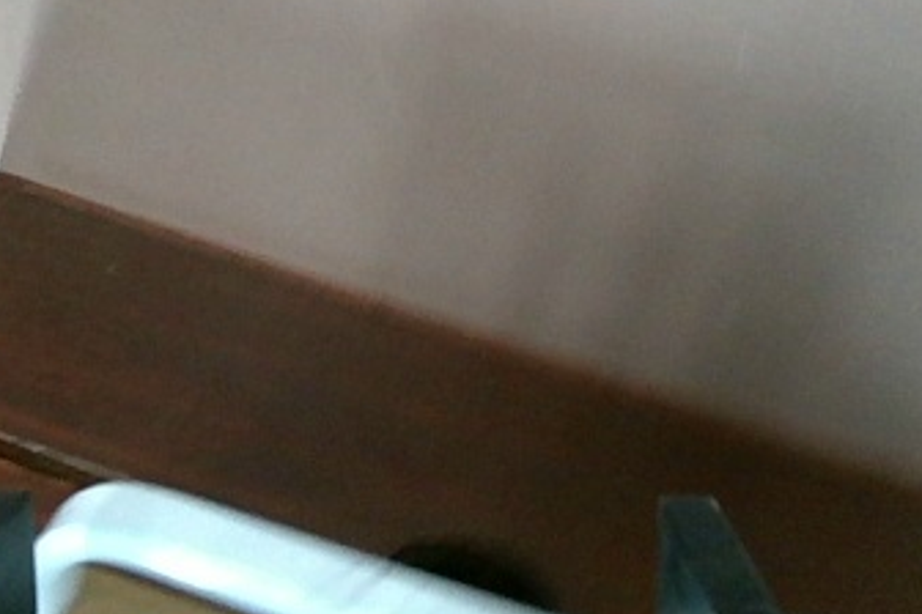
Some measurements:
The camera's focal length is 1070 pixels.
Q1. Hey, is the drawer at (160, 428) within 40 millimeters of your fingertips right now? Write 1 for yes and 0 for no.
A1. 0

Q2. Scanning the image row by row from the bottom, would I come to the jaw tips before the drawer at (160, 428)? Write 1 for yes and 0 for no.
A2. 1

